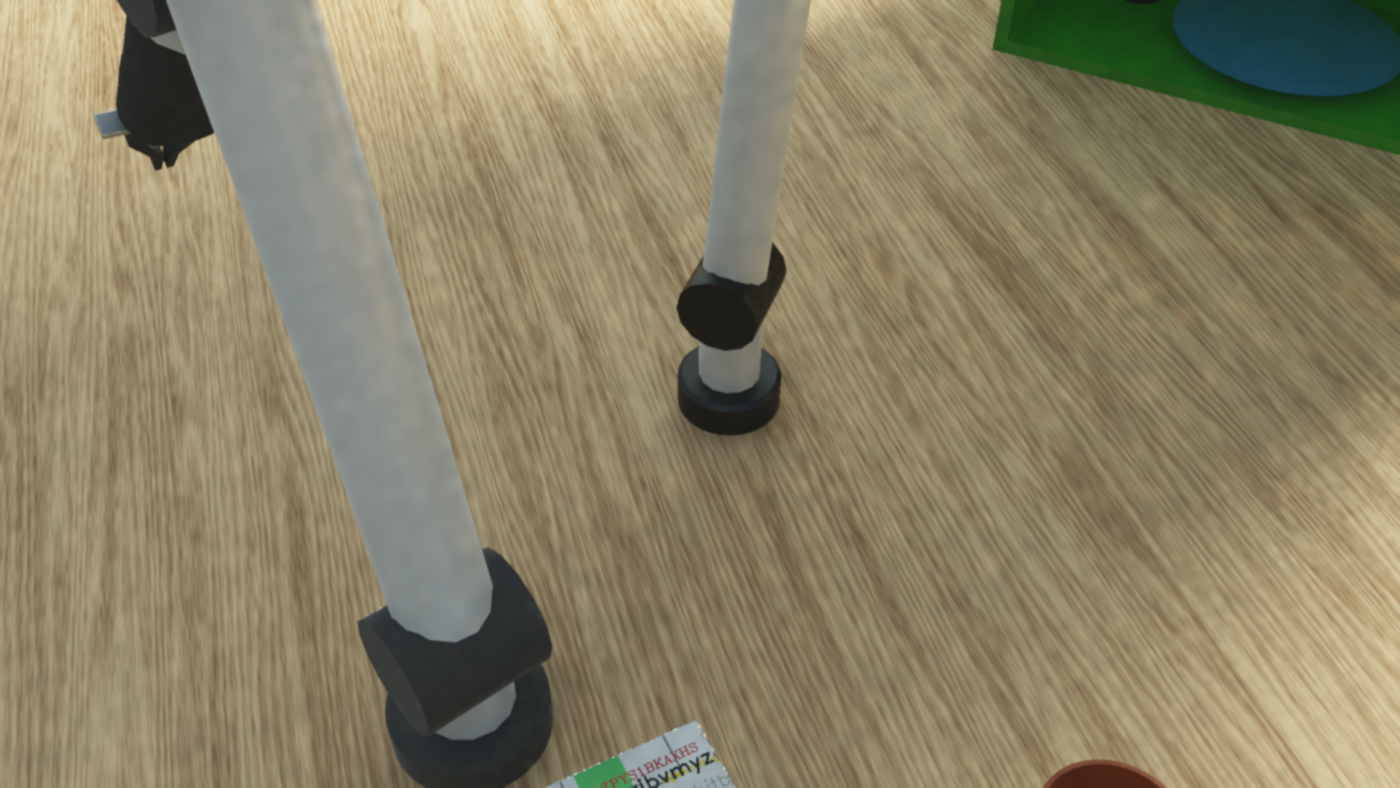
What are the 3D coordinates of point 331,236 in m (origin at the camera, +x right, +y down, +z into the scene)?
(-0.175, -0.075, 0.644)

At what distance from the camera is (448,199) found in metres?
1.319

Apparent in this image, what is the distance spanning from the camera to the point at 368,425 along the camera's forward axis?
0.704 metres

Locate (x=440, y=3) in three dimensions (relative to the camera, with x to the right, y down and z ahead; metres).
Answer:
(-0.304, -0.457, 1.584)

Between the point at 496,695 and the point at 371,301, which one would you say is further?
the point at 496,695

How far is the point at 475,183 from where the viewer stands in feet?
4.388

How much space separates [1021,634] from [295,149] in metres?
0.611

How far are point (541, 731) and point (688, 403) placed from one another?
0.316 meters

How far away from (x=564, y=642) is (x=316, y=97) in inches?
18.50

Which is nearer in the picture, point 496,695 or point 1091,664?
point 496,695

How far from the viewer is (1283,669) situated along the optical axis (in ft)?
3.104

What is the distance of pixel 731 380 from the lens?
1075mm

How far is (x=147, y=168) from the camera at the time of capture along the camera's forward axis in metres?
1.351

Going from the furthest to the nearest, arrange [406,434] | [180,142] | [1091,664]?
[1091,664] → [180,142] → [406,434]

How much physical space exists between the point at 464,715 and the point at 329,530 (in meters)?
0.248

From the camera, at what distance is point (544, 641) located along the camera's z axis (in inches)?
32.68

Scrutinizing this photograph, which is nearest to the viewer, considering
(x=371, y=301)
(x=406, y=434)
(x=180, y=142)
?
(x=371, y=301)

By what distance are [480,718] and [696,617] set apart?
0.615 feet

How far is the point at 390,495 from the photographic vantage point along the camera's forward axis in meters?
0.731

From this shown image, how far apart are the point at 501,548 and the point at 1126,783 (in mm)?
470

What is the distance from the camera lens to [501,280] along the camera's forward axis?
1.234 metres

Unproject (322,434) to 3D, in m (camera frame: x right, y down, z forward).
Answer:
(-0.306, 0.033, 1.097)
